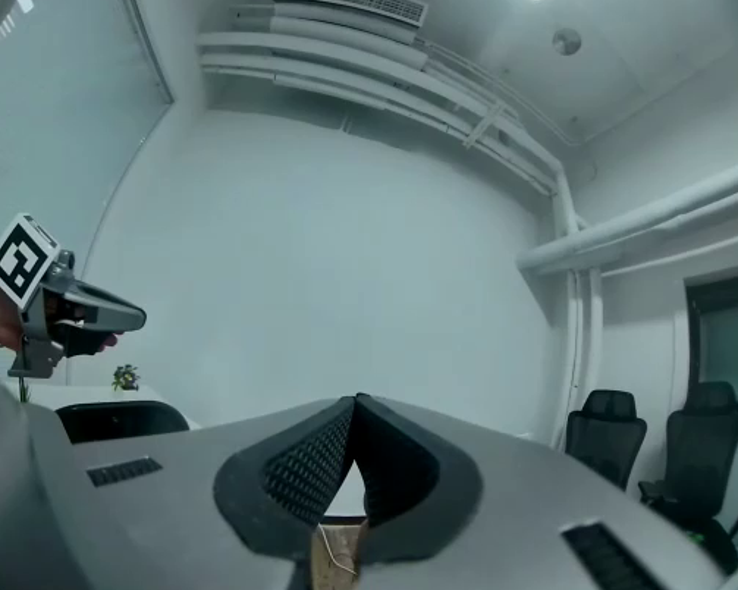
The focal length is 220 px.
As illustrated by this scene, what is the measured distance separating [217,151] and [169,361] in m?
1.376

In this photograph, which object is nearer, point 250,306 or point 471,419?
point 250,306

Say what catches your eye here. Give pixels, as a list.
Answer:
- small plant (125, 379)
- thin white cable (330, 552)

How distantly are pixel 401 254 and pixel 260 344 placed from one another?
0.982m

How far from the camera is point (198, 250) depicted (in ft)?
3.479

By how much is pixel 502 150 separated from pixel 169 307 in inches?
98.39

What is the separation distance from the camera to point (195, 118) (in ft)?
3.525

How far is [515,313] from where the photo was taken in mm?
1577

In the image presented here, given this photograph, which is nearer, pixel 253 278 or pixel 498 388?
pixel 253 278

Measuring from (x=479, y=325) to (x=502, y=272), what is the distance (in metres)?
0.499

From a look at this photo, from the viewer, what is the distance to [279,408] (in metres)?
1.064

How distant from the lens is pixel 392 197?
142.7 cm

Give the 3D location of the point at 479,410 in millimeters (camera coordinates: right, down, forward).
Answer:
(774, 808, 1373)

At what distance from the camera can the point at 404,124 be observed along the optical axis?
1.582 m

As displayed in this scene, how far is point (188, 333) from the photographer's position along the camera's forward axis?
3.245 feet

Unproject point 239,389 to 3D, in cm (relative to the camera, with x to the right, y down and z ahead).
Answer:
(-68.4, 51.2, 102.5)

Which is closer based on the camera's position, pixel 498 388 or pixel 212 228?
pixel 212 228

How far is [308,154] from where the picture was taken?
1314 millimetres
